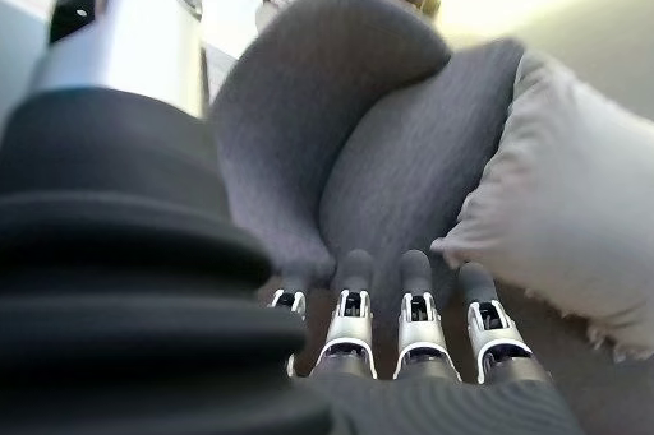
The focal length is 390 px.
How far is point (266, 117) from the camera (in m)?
1.08
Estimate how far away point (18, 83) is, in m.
1.13
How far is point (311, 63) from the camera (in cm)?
104.8
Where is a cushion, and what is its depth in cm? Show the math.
Pixel: (581, 213)
Endpoints: (543, 295), (638, 117)
Span in pixels = sqrt((638 - 543)**2 + (295 - 117)**2) = 202 px
True span ~ 33.1 cm
Distance from the camera = focal length * true span / span in pixels = 390 * 33.1 / 202 = 63.9 cm
